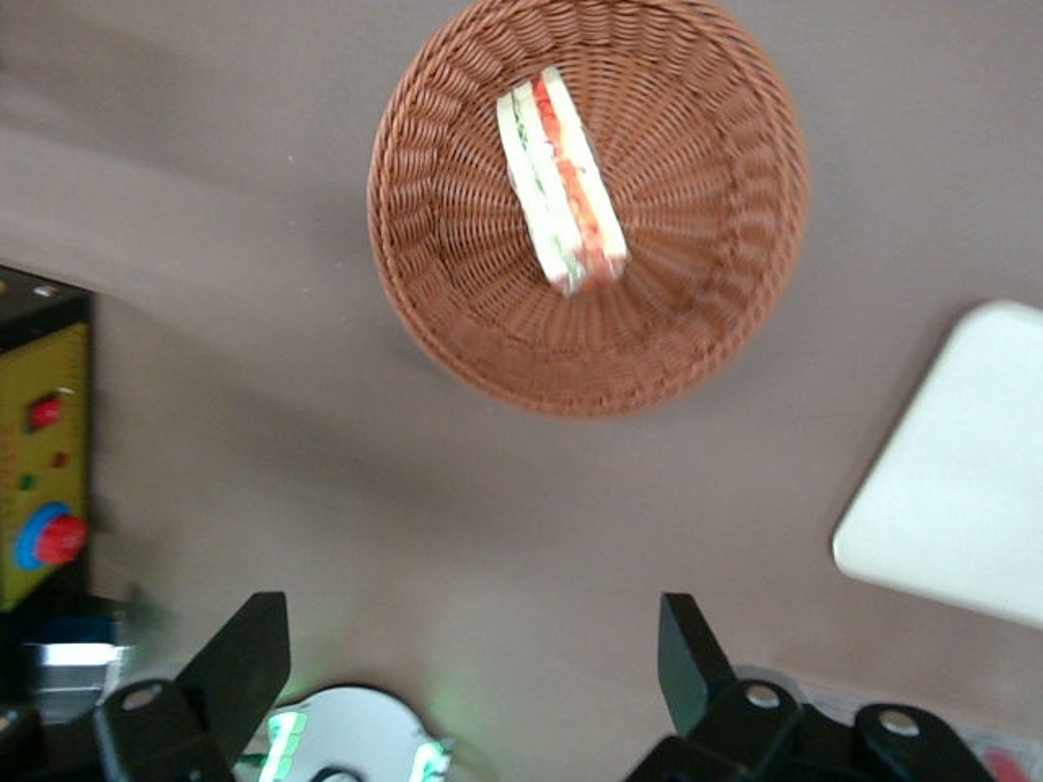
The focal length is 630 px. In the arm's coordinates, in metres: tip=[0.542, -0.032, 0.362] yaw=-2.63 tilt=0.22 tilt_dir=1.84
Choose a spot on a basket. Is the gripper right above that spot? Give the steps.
Basket: pixel (442, 245)
Where the gripper would land: (531, 297)
Offset right in the picture: about -0.068 m
Offset up in the picture: about 0.040 m
Picture right, in the arm's axes = (cos(yaw), sin(yaw)) = (cos(-2.63), sin(-2.63)) = (-0.872, -0.490)
Picture up, in the arm's axes = (-sin(yaw), cos(yaw)) = (0.490, -0.872)
Move = offset right * picture right + offset up * picture up = -0.068 * (-0.872, -0.490) + 0.040 * (0.490, -0.872) = (0.079, -0.002) m
Target = tip + move = (0.542, -0.032) + (0.079, -0.002) = (0.621, -0.034) m
Length of the move = sqrt(0.079^2 + (-0.002)^2) = 0.079 m
Lined up (within 0.02 m)? 0.079 >= 0.02, so no
